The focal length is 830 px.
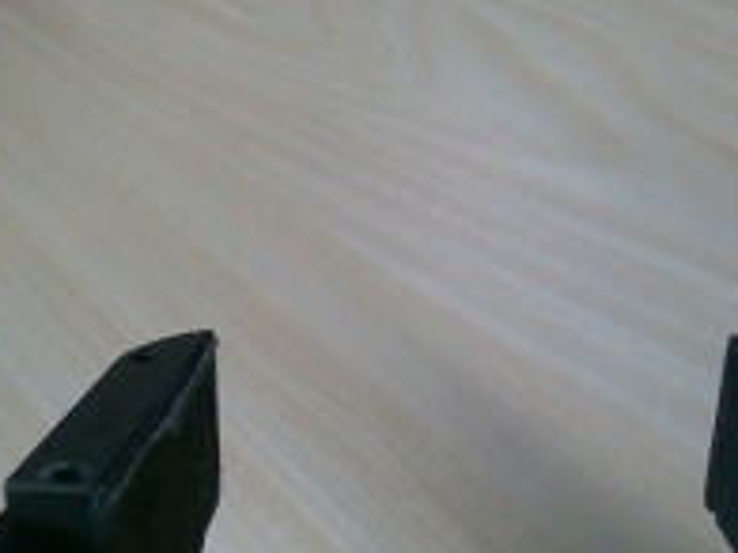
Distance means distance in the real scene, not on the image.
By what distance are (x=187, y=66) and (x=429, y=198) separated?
0.10 metres

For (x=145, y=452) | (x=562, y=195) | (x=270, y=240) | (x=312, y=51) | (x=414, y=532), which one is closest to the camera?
(x=145, y=452)

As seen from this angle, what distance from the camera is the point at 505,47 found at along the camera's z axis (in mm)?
212

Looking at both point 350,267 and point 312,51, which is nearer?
point 350,267

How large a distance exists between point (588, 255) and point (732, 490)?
0.09m

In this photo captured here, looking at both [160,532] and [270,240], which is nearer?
[160,532]

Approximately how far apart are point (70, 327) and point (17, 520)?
15.8 cm

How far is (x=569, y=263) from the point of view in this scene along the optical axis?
175 millimetres

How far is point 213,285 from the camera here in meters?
0.21

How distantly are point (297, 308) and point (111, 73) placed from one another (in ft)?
0.39

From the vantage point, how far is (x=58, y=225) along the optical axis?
0.24 meters

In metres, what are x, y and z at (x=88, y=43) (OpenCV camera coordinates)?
(-0.092, -0.077, 0.278)

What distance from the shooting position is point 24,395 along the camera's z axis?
210 millimetres

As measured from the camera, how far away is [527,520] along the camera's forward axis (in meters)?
0.15

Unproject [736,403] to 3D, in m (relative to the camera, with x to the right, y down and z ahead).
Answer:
(0.042, 0.015, 0.093)

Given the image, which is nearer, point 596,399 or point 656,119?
point 596,399

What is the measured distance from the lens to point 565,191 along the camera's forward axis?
18.4 centimetres

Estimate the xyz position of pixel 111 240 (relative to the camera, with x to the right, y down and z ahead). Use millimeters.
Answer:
(-70, -10, 227)

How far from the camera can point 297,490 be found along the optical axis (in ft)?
0.56

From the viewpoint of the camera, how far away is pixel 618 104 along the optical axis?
7.51 inches

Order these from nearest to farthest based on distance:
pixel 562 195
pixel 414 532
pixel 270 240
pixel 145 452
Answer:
pixel 145 452, pixel 414 532, pixel 562 195, pixel 270 240

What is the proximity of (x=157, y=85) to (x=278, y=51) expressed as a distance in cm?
4.0

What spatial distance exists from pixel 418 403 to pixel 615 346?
41 mm
